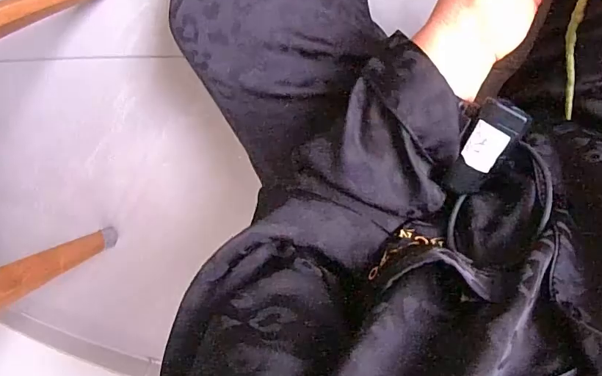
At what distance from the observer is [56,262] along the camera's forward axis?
0.620 meters

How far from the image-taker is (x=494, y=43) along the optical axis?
0.267m

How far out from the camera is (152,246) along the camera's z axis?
0.722 metres

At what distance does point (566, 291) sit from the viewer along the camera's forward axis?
206 millimetres

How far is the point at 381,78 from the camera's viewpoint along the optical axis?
0.279 metres

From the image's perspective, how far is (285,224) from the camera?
0.275m

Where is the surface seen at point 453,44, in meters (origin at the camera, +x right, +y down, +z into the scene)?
(0.093, -0.090, 0.259)

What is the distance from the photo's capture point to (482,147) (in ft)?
0.891

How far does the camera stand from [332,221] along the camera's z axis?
0.281 metres

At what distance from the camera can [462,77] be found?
27.2 cm
